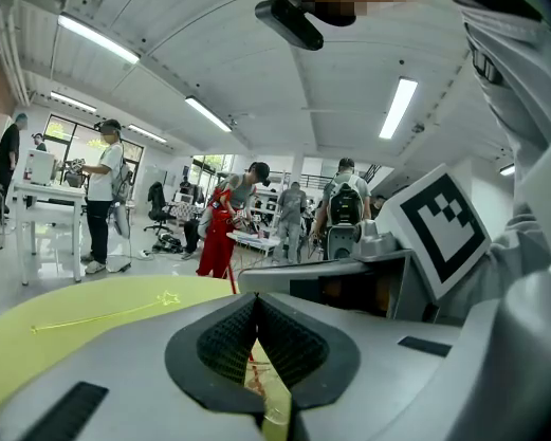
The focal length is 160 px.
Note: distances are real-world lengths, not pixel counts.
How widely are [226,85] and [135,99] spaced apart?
6.816 ft

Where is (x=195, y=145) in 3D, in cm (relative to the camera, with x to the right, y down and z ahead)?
(-238.7, -228.7, 415.7)

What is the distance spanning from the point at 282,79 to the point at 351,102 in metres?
1.08

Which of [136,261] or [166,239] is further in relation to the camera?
[166,239]

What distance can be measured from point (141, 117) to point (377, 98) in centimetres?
489.3

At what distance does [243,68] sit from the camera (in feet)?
5.34

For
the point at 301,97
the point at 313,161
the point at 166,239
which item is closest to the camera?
the point at 301,97

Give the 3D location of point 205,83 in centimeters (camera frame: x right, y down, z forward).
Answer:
(-105.0, -219.9, 189.3)

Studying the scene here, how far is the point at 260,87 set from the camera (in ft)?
6.53

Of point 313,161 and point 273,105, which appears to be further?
point 313,161

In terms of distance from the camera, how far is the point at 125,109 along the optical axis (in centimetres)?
224.8

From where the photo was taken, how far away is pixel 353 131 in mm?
2760

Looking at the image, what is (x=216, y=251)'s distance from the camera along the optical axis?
5.619 feet

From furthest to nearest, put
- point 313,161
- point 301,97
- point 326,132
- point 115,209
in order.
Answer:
point 313,161, point 326,132, point 301,97, point 115,209

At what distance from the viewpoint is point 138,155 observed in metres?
3.67

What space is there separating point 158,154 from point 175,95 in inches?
107.97

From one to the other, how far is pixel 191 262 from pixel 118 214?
1288 mm

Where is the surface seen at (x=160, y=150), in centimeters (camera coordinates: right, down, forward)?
(-364.9, -226.1, 407.4)

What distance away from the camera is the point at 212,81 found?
1878mm

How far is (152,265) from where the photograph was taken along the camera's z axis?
1.81m

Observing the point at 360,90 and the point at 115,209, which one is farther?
the point at 360,90

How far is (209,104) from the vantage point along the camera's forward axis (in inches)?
96.68

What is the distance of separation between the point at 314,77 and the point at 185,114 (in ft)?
8.92
